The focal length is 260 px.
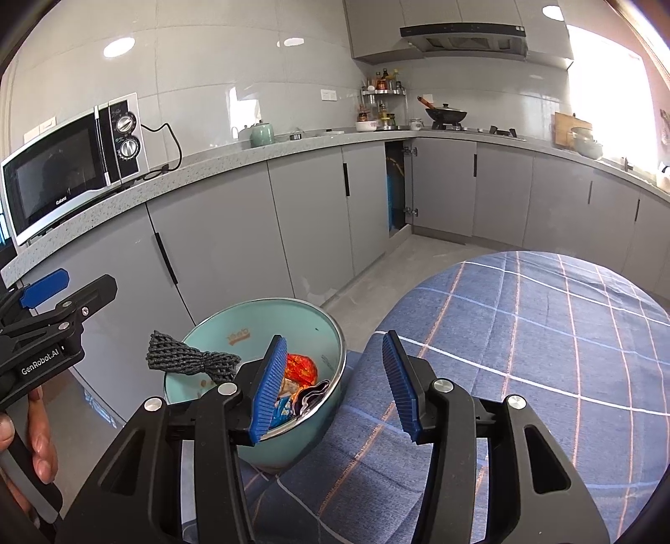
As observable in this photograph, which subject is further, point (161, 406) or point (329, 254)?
point (329, 254)

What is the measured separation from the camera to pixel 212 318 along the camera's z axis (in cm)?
33.9

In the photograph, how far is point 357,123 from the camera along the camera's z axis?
5.124 feet

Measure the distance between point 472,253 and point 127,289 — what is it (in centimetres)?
181.4

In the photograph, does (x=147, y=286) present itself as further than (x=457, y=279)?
Yes

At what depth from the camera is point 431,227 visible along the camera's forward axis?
1.774 m

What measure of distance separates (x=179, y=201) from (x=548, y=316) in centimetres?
76.5

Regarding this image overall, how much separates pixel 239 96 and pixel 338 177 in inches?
30.15

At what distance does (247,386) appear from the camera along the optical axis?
81mm

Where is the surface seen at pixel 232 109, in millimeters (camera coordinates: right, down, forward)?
(-522, -874, 1089)

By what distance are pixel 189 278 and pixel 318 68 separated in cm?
168.2

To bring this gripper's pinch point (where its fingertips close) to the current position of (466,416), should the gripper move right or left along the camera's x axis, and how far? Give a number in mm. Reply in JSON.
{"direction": "right", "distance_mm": 38}

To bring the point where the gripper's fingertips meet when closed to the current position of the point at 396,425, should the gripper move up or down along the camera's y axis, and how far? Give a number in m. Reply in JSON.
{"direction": "down", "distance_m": 0.077}

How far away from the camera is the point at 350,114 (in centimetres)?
178.5

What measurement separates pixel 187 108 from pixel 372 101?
4.979 ft

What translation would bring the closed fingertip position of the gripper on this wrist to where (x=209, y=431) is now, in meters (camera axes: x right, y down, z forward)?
(-0.034, 0.006, -0.074)

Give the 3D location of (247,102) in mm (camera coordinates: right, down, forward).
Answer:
(-460, -942, 1136)

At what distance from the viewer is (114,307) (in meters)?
0.468

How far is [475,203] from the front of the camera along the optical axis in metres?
1.474

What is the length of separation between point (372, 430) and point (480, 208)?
1.710m

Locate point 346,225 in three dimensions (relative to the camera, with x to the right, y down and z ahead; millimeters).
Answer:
(70, -224, 1165)

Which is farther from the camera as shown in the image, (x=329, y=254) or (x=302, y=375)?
(x=329, y=254)

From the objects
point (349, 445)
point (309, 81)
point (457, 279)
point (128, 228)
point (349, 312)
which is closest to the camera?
point (349, 445)

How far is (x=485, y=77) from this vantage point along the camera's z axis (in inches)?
51.45

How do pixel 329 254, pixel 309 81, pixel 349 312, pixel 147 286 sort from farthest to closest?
pixel 309 81, pixel 349 312, pixel 329 254, pixel 147 286

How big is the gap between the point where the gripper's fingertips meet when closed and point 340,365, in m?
0.124

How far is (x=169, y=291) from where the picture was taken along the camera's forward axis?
0.593 m
